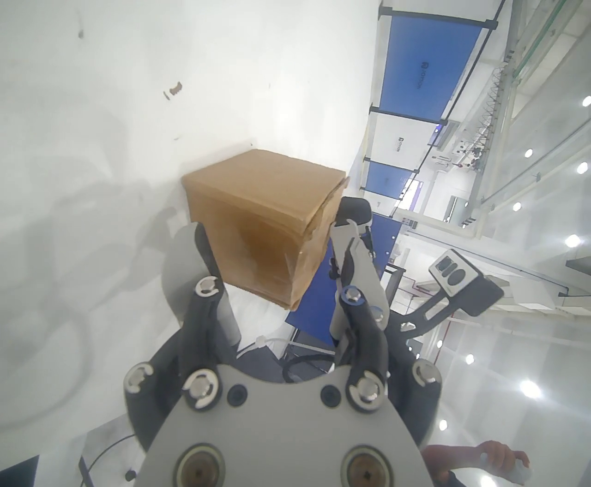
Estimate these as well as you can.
1. I need to know: is the carton at (257,188) nearer the camera than the point at (426,43) is? Answer yes or no.
Yes.
2. I need to know: is the point at (480,192) nearer the camera than the point at (384,390) is? Answer yes or no.
No.
3. I need to know: is the point at (91,111) nearer the camera than the point at (457,141) is? Answer yes or no.
Yes.
4. What distance separates the point at (103,203) from the camera in cm?
9.8
5. Measure how far the carton at (257,188) and the point at (457,141) are from each other. Report lengths in cm.
677.9
6. How far is the point at (99,317) from where the picture was taken in cm?
11.5
7. Roughly how far is the point at (91,111) from the point at (426,43) in the actual scene in cm?
336.1
